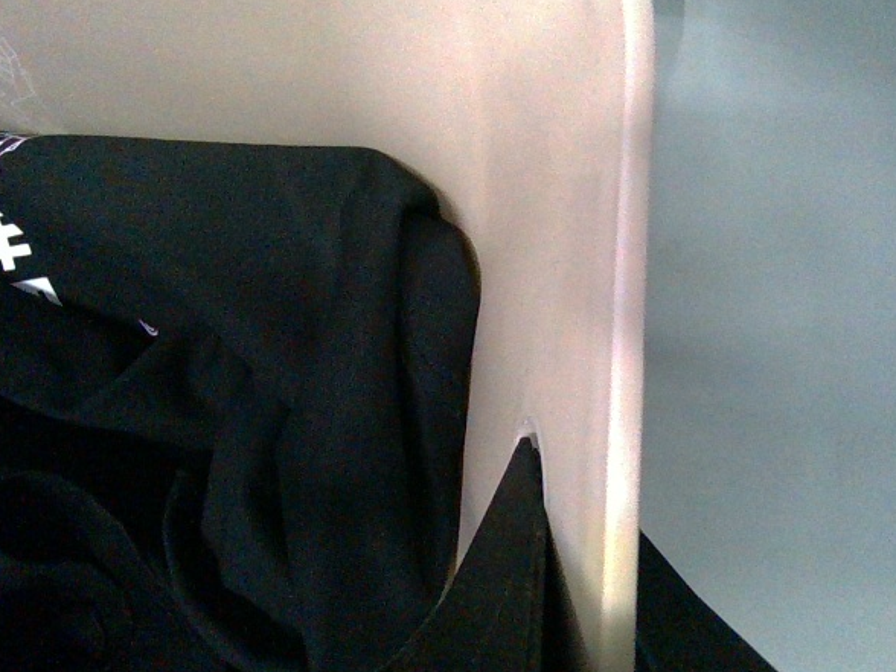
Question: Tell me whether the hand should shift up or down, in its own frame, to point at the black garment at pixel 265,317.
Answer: Down.

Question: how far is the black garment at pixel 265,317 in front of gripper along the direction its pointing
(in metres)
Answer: 0.094 m.

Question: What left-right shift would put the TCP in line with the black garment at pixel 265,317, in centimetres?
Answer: Left by 7.7 cm.

